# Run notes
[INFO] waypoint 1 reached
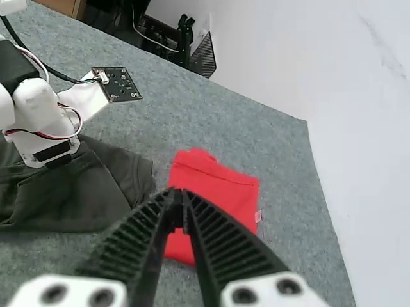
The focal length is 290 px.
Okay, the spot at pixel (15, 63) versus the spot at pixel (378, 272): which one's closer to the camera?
The spot at pixel (15, 63)
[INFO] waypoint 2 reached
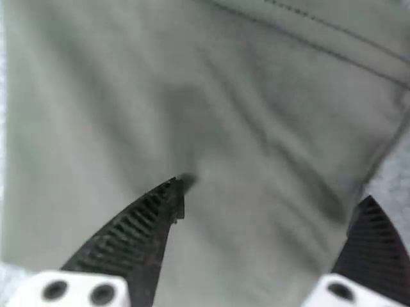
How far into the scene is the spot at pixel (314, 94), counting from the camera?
0.123 m
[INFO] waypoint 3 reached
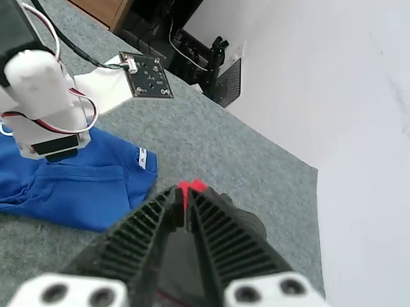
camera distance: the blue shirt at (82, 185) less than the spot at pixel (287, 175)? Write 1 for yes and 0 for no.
1
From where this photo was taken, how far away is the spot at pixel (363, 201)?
0.598 m
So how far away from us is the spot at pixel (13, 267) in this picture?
0.305 m
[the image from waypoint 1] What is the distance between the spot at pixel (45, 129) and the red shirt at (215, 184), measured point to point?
0.276 m
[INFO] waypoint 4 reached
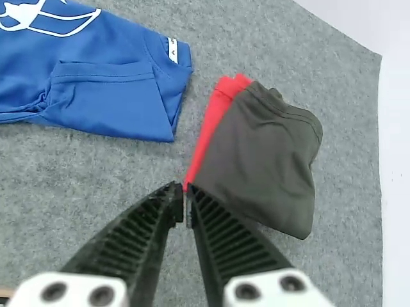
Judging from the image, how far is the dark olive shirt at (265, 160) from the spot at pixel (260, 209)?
0.062 m
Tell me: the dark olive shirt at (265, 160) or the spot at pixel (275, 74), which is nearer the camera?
The dark olive shirt at (265, 160)
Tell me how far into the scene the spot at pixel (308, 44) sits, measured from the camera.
0.527 m
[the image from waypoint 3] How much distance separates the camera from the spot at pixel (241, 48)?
1.631 m
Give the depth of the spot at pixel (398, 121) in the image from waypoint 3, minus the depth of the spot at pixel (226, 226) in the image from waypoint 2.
0.456 m
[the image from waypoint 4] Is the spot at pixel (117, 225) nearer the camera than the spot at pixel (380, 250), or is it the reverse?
The spot at pixel (117, 225)
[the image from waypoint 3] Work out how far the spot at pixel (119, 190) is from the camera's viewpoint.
0.400 m
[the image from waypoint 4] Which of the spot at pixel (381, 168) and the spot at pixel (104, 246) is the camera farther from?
The spot at pixel (381, 168)
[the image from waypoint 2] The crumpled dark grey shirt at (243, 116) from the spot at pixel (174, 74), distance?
0.036 m
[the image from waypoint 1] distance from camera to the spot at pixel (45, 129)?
0.229 m
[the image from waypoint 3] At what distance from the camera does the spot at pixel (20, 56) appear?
0.147 m
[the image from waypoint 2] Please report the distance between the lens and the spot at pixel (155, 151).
0.143 m
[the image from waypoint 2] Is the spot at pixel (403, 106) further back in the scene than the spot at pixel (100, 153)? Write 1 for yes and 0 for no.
0
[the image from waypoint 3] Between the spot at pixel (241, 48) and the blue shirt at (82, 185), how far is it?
1.452 m
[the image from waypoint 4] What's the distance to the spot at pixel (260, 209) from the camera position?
0.339 m
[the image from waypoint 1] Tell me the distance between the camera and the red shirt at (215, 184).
0.453 m
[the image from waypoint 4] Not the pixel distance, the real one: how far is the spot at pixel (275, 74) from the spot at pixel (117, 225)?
0.424 m
